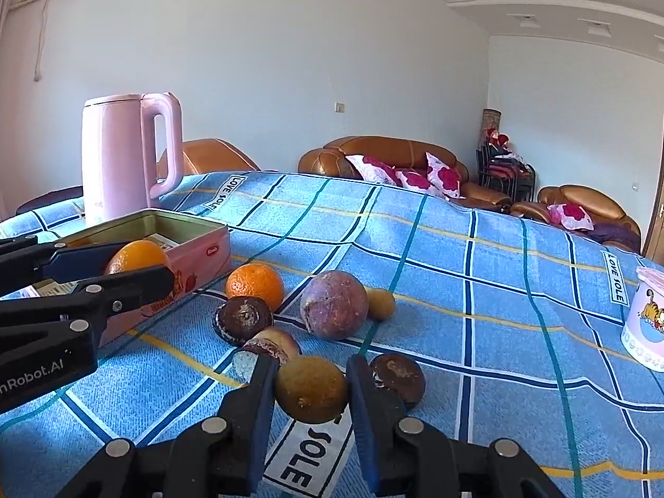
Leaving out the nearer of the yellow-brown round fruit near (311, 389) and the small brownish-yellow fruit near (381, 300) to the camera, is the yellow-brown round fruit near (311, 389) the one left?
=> No
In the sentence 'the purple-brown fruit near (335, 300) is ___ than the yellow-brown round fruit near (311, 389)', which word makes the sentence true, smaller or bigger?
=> Bigger
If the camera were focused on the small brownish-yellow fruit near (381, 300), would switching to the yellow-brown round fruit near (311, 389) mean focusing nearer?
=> Yes
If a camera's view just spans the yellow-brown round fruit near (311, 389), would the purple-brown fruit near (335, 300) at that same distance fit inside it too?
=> No
